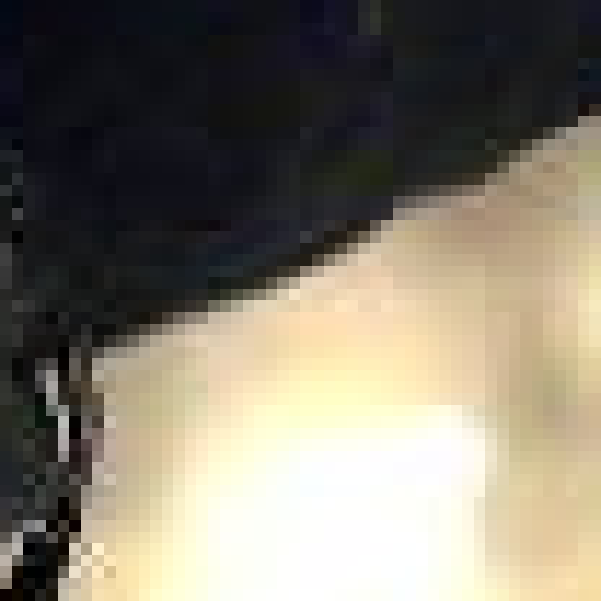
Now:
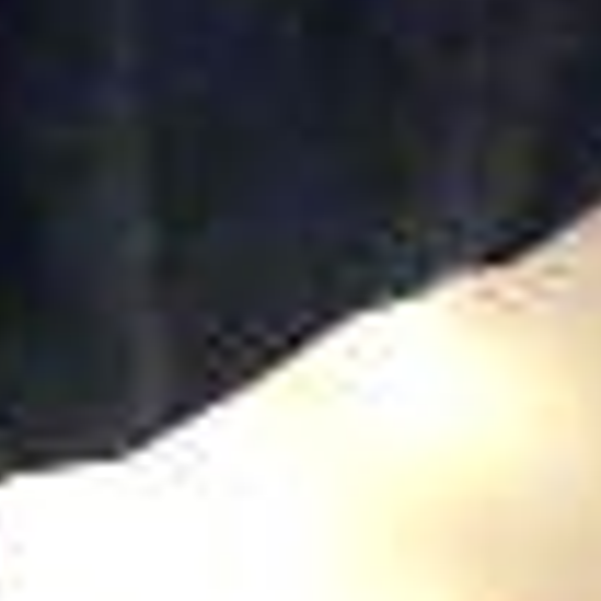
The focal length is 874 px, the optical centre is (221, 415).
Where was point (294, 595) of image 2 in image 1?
[309, 487]
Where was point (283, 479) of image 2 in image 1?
[281, 426]
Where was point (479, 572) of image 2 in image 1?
[441, 461]
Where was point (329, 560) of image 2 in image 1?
[325, 465]
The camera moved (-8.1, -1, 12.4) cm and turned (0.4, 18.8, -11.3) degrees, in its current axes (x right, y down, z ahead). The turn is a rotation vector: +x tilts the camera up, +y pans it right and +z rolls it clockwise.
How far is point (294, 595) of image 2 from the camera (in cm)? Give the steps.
Same point in image 1: (309, 487)
Lens distortion: small
Without the rotation = (309, 487) rotated by (-0.4, -18.8, 11.3) degrees = (3, 482)
Disparity in x = 3 - 294 = -291 px
Pixels from centre = 3 - 221 = -218 px
Depth = (focal length * move right - pixels from centre * move ahead) / disparity = (874 * (-8.1) - (-218) * 12.4) / (-291) = (-7079.4 - (-2703.2)) / (-291) = -4376.2 / (-291) = 15.0 cm
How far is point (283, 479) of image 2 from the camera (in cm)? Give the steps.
Same point in image 1: (281, 426)
Lens distortion: small
Without the rotation = (281, 426) rotated by (-0.4, -18.8, 11.3) degrees = (-13, 415)
Disparity in x = -13 - 283 = -296 px
Pixels from centre = -13 - 221 = -234 px
Depth = (focal length * move right - pixels from centre * move ahead) / disparity = (874 * (-8.1) - (-234) * 12.4) / (-296) = (-7079.4 - (-2901.6)) / (-296) = -4177.8 / (-296) = 14.1 cm
